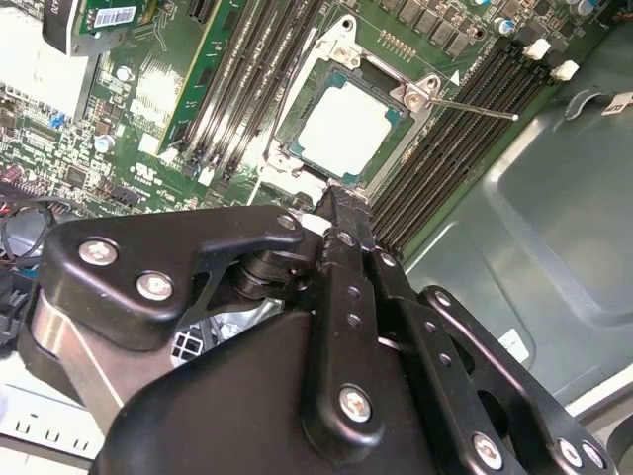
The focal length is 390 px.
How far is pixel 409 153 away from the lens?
9.36 inches

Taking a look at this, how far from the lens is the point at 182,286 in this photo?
0.238 feet

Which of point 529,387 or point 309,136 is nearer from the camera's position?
point 529,387

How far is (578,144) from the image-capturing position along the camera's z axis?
19.3cm

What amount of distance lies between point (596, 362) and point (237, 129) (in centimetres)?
20.2

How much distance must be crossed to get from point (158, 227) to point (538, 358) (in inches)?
6.09

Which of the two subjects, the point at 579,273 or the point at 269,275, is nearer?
the point at 269,275

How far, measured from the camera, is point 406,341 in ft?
0.295

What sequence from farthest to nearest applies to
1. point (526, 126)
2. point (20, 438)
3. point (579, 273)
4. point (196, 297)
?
point (20, 438) → point (526, 126) → point (579, 273) → point (196, 297)

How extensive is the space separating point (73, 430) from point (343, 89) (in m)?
0.278

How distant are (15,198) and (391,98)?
0.244 m

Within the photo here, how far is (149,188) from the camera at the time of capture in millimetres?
253

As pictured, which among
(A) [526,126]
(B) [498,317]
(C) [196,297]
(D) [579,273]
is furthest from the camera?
(A) [526,126]

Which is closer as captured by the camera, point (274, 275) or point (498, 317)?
point (274, 275)

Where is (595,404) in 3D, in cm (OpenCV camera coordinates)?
(9.3, 5.6, 12.8)

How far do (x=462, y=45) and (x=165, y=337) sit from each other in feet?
0.667

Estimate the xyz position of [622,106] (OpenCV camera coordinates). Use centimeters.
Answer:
(14.2, -5.9, 17.8)

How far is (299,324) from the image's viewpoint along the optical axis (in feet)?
0.270

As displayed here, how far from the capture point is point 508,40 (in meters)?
0.197

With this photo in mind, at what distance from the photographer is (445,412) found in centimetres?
7.0

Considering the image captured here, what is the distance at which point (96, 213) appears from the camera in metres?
0.264

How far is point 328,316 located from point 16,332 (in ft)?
0.736

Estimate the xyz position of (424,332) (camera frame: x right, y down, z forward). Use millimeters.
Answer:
(25, 22, 91)
